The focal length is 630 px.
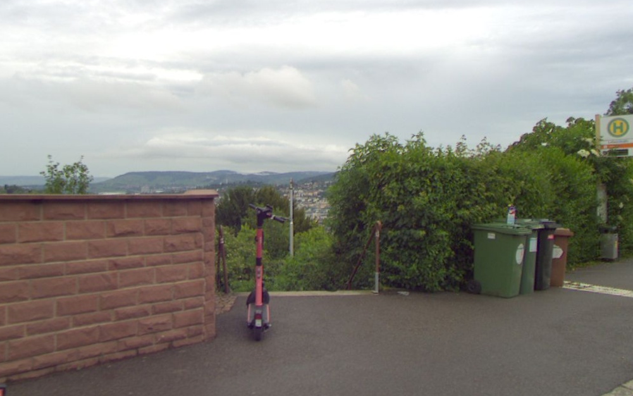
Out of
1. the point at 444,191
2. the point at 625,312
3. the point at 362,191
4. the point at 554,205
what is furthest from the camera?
the point at 554,205

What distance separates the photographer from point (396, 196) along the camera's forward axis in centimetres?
918

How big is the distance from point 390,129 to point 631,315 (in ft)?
14.2

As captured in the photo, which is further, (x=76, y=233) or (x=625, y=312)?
(x=625, y=312)

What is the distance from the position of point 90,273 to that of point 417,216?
5250mm

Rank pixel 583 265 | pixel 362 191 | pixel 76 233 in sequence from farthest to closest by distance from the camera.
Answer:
1. pixel 583 265
2. pixel 362 191
3. pixel 76 233

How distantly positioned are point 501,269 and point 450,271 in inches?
25.8

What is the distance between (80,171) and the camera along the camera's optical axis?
3011cm

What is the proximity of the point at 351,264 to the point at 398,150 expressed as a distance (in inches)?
108

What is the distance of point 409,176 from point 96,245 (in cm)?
518

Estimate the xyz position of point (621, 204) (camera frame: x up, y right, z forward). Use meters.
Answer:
(-0.15, 7.12, 16.50)

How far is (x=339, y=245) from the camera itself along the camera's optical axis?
11757 mm

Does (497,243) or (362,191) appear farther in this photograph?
(362,191)

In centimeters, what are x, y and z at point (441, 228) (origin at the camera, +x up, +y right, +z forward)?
(-40, 165, 904)

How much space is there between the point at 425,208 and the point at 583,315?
7.33 ft

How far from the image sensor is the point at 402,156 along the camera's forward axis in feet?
31.8

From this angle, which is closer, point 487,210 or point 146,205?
point 146,205

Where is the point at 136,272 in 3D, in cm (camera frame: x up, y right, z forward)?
(-62, -155, 524)

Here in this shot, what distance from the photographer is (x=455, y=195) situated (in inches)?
370

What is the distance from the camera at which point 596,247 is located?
609 inches

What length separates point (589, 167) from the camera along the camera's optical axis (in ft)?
46.2

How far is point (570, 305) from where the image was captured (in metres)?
8.66

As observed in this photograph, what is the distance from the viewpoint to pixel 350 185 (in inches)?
430
